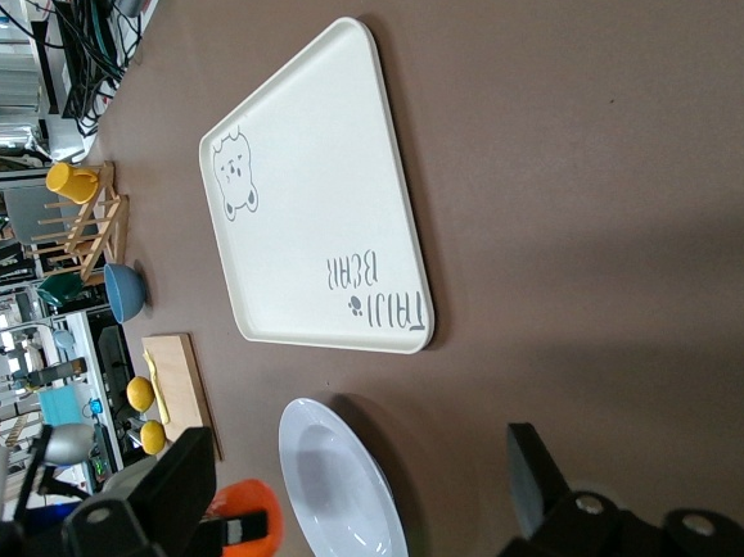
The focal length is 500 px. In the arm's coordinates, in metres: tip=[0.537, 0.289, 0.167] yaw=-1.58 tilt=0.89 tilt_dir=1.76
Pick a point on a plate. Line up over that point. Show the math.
Plate: pixel (302, 171)
Spot straight below the gripper: (613, 306)
Gap right in the picture ≈ -0.310 m
Gap up in the picture ≈ 0.049 m
Picture right, in the arm's axes = (cos(yaw), sin(yaw)) = (cos(-1.58), sin(-1.58)) = (-0.009, -1.000)
Picture up, in the arm's axes = (-sin(yaw), cos(yaw)) = (1.000, -0.009)
Move = gap right * picture right + gap up * picture up = -0.310 * (-0.009, -1.000) + 0.049 * (1.000, -0.009) = (0.052, 0.310) m
New position = tip + move = (0.537, 0.289) + (0.052, 0.310) = (0.589, 0.599) m
Length of the move = sqrt(0.052^2 + 0.310^2) = 0.314 m
Lined up before the move (within 0.02 m)? 0.314 >= 0.02, so no
